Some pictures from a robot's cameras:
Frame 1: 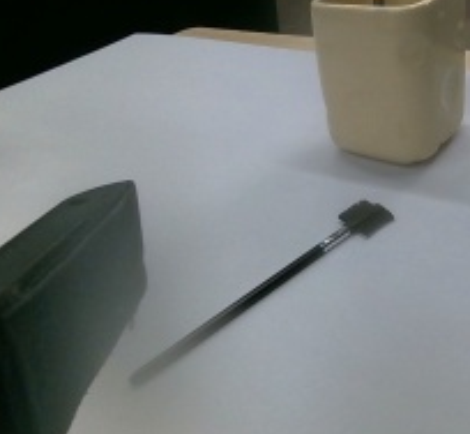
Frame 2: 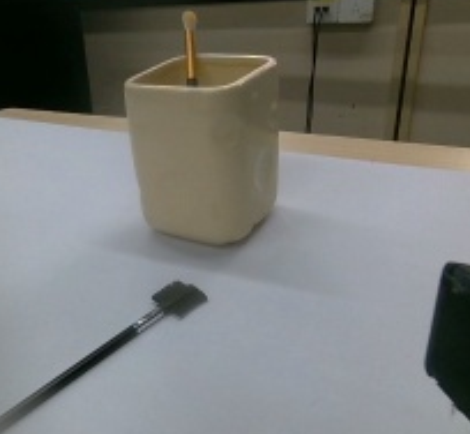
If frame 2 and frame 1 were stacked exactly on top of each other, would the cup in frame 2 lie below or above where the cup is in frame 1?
below
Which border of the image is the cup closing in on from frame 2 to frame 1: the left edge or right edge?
right edge
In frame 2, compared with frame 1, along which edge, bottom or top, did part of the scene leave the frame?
bottom
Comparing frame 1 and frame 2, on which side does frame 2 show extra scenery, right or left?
right
